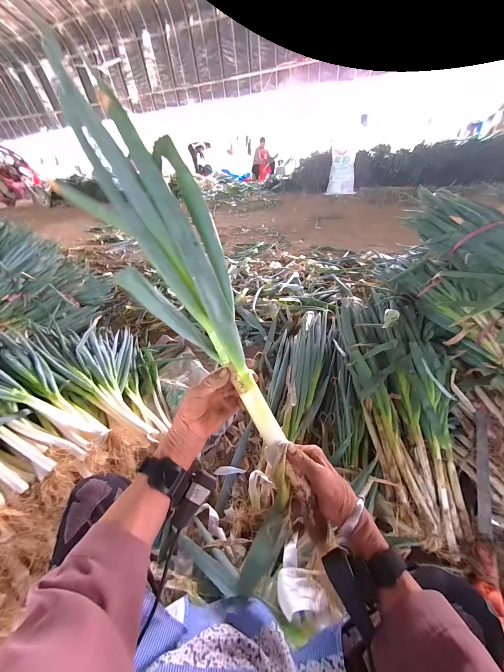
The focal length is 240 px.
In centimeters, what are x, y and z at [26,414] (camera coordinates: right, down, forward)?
(-78.5, 27.4, 84.1)

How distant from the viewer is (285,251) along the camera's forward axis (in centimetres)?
247.5

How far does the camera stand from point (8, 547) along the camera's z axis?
0.59 meters

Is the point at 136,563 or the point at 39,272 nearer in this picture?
the point at 136,563

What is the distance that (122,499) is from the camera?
0.30 metres

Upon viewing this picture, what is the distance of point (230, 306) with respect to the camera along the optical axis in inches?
15.16

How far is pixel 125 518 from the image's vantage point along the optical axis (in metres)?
0.28

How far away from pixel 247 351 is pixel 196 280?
0.97m

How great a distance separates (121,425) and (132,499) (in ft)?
2.33

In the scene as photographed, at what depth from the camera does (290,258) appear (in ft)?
7.46

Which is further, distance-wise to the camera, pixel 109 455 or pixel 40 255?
pixel 40 255

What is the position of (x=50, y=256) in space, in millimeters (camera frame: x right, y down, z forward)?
(-1412, -556, 1700)

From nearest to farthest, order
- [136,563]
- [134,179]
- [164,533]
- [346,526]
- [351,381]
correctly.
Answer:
1. [136,563]
2. [346,526]
3. [134,179]
4. [164,533]
5. [351,381]

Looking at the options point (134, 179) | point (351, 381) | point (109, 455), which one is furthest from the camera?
point (351, 381)

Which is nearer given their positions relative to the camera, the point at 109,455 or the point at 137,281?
the point at 137,281

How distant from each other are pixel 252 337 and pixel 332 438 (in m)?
0.73

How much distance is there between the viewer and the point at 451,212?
0.98 meters

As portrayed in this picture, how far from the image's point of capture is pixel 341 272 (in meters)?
1.97

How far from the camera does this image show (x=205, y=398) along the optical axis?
366 millimetres

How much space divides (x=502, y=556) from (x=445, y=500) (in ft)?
0.50

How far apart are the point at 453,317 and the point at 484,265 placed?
0.652ft

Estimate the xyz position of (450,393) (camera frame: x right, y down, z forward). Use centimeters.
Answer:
(65.9, 19.2, 80.4)

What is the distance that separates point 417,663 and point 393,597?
44mm
